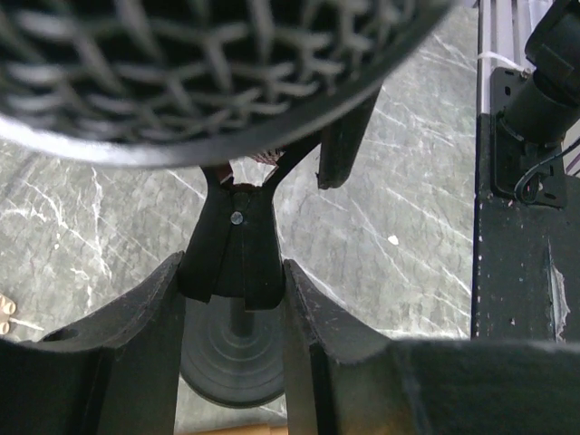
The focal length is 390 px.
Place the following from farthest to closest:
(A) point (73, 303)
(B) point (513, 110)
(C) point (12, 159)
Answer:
(B) point (513, 110) > (C) point (12, 159) > (A) point (73, 303)

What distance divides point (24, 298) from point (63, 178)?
4.92 inches

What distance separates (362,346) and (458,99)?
48.2cm

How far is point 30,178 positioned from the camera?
1.189 feet

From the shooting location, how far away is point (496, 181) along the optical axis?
410 mm

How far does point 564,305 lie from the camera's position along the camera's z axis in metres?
0.351

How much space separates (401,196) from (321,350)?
1.150ft

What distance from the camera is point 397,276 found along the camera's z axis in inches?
13.91

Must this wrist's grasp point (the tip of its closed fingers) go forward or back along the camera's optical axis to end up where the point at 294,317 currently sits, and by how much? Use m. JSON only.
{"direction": "back", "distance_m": 0.052}

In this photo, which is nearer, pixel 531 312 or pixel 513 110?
pixel 531 312

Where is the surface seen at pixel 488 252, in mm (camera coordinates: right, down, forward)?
(180, 32, 375)

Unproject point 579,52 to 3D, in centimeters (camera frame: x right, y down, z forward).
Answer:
(23.4, -13.4, 34.0)

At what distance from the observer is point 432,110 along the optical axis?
0.471m

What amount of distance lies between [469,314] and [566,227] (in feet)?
0.472

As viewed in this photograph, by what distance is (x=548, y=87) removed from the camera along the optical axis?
397mm

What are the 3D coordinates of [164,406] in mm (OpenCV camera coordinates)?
(-33, 49, 98)

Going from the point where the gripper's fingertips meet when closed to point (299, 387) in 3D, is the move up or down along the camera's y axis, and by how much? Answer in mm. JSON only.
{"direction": "down", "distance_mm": 20}

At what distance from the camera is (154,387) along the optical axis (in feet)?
0.286

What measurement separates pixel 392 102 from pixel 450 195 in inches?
5.31

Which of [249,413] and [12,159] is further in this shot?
[12,159]

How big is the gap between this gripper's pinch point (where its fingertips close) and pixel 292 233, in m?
0.217

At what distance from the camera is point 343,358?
0.195ft

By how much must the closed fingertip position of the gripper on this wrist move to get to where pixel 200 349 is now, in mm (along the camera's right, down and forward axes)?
(-49, 84, 150)

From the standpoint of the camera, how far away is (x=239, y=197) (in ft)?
0.415

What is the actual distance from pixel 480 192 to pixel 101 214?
37.2 cm

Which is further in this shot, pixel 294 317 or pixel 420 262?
pixel 420 262

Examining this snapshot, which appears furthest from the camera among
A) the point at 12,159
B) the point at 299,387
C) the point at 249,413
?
the point at 12,159
